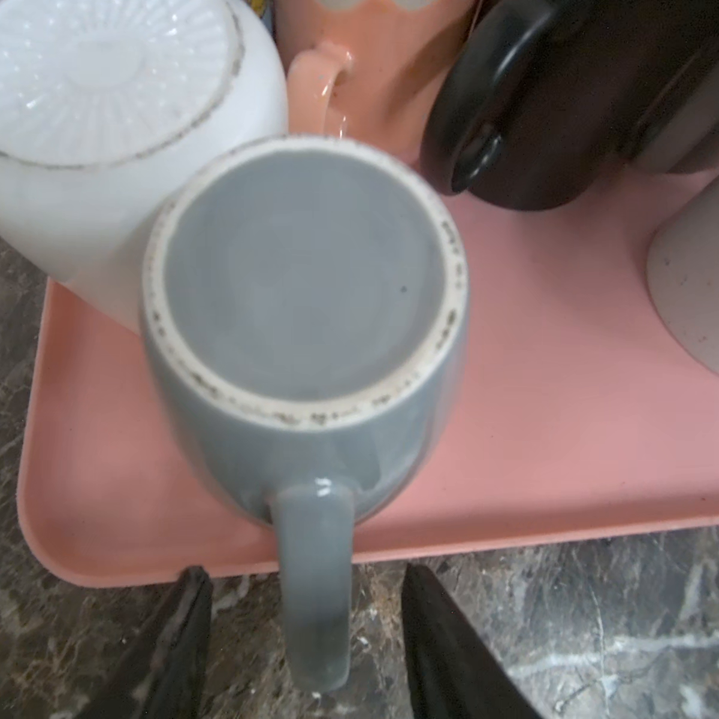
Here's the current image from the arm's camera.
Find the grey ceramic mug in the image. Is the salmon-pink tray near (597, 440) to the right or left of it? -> right
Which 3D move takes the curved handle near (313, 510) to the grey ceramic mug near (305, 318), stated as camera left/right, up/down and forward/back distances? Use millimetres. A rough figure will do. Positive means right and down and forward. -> (-1, -29, -2)
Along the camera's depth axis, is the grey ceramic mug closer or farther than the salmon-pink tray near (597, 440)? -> closer
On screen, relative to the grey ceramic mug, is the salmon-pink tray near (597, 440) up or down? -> down
